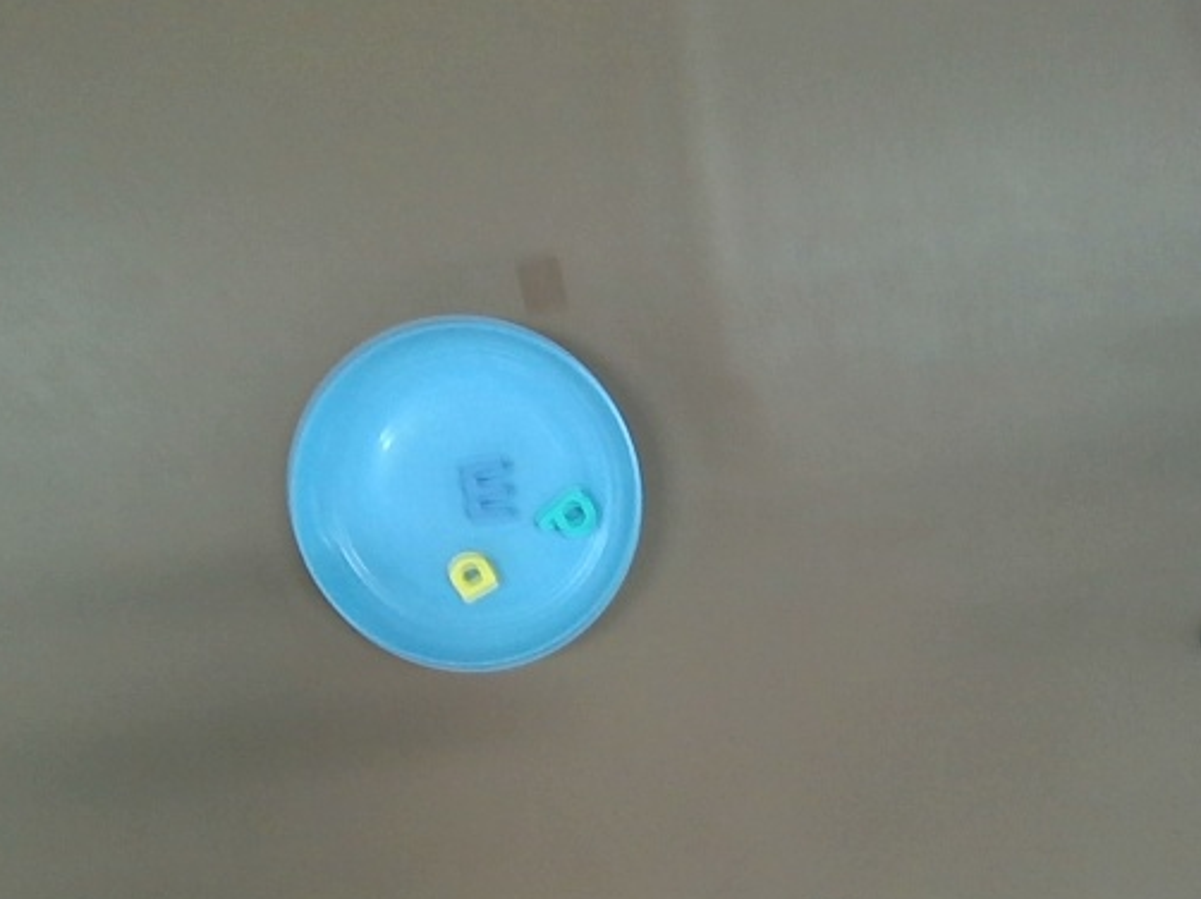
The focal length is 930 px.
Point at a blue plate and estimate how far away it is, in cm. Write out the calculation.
Location: (465, 496)
Endpoints: (465, 319), (465, 670)
Span in the image = 670 - 319 = 351 px
Real span ~ 20.0 cm
Distance from the camera = focal length * real span / span in the image = 930 * 20.0 / 351 = 53.0 cm
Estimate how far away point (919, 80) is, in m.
0.503
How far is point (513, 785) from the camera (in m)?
0.581
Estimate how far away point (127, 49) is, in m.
0.498
